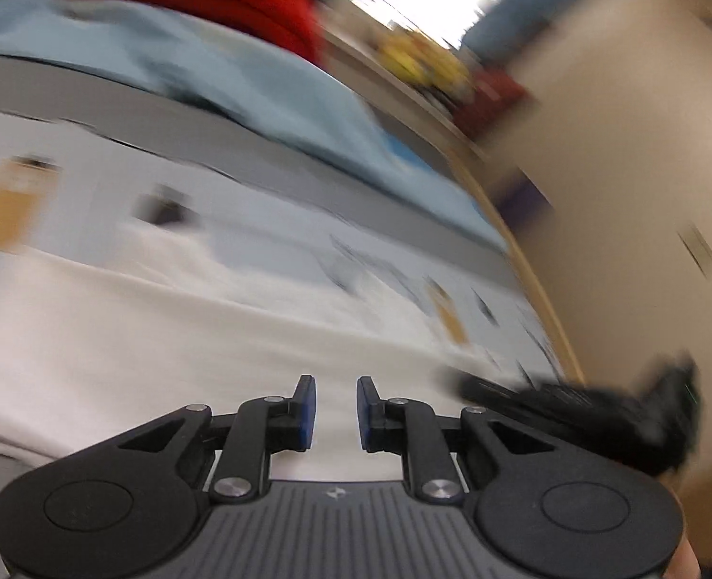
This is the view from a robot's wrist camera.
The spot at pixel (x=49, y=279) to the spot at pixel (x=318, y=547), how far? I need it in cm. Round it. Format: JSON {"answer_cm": 26}
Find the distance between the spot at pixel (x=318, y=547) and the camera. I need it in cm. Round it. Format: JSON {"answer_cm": 4}
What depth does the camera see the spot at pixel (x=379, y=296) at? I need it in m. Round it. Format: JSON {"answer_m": 0.44}
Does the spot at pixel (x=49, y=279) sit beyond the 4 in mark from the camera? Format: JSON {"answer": true}
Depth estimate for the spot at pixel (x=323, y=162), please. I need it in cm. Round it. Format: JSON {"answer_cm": 58}
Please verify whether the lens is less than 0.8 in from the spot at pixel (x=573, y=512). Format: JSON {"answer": false}
